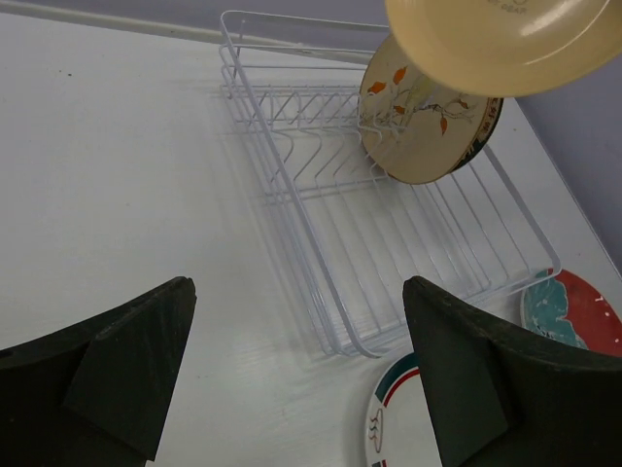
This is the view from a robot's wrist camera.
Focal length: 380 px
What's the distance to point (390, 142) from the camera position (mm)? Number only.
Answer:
529
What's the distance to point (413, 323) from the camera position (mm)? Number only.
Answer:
135
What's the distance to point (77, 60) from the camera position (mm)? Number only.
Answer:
447
